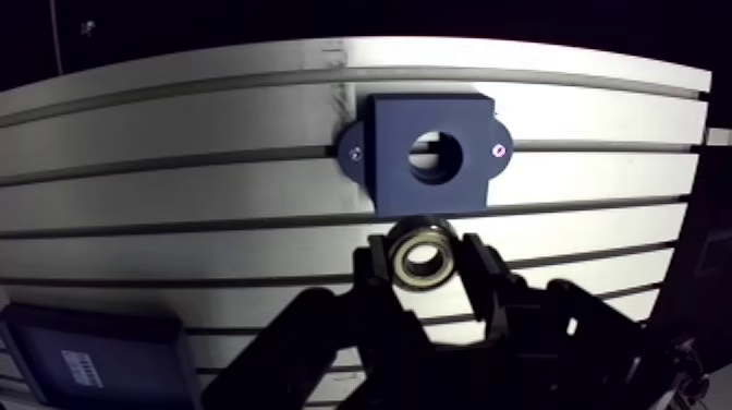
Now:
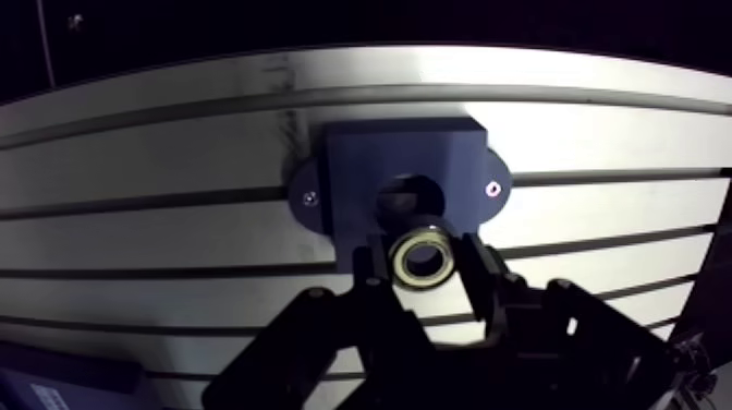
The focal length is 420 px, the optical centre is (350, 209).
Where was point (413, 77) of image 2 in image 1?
[439, 62]
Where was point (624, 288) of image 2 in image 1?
[610, 248]
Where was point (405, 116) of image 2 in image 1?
[431, 90]
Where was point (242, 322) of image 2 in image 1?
[284, 271]
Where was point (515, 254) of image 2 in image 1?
[517, 211]
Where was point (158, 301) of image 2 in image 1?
[208, 253]
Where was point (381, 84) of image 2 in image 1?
[414, 65]
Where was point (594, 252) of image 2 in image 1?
[582, 212]
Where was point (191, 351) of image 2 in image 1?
[232, 304]
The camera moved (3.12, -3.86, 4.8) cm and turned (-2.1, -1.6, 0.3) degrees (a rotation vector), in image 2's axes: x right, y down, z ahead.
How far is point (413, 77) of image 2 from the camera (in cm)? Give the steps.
Match in image 1: (439, 62)
Lens distortion: too large to triangulate
Depth by eye ≈ 19.5 cm
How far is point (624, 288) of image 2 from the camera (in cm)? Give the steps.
Match in image 1: (610, 248)
Lens distortion: too large to triangulate
Depth by eye ≈ 27.0 cm
